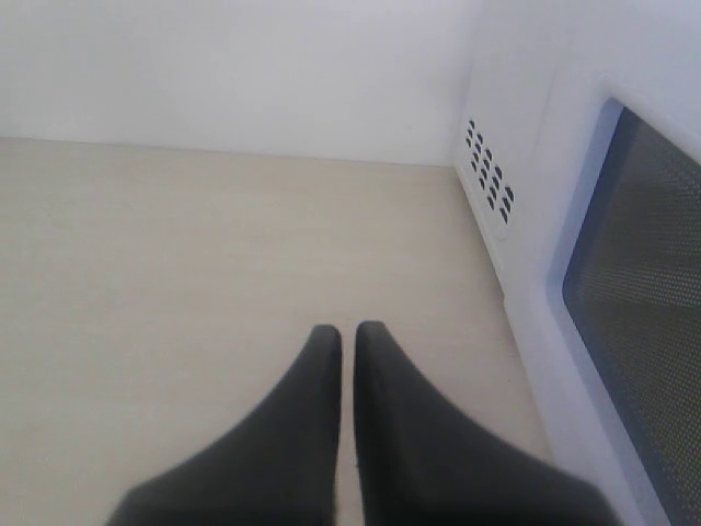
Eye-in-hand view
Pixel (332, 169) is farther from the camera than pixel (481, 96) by 0.065 meters.
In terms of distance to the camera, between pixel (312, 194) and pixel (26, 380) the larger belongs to pixel (312, 194).
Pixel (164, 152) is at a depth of 0.470 meters.
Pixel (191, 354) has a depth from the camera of 0.268 meters.
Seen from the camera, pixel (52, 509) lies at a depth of 0.197 meters.
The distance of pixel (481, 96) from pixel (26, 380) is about 0.332 meters.
